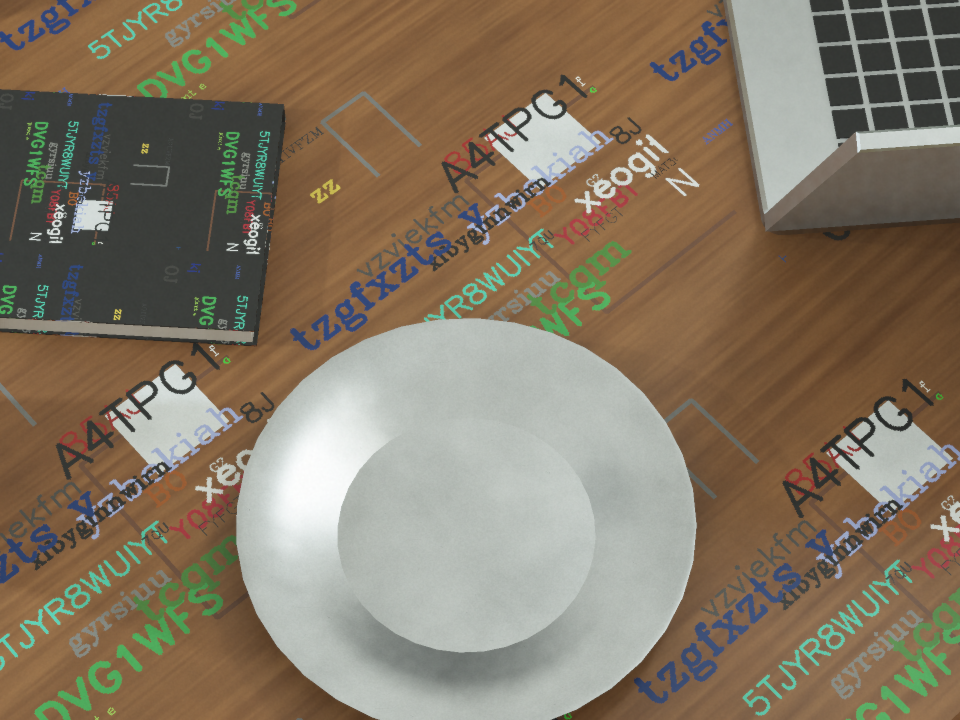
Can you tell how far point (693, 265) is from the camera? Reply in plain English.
About 104.8 centimetres.
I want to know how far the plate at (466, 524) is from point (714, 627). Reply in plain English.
Estimated: 11.6 centimetres.
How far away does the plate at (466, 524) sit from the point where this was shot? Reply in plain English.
97.8 centimetres, roughly.
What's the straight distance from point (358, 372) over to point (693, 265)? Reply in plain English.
It's about 16.8 centimetres.
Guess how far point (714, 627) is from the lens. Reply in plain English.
95.9 centimetres or so.
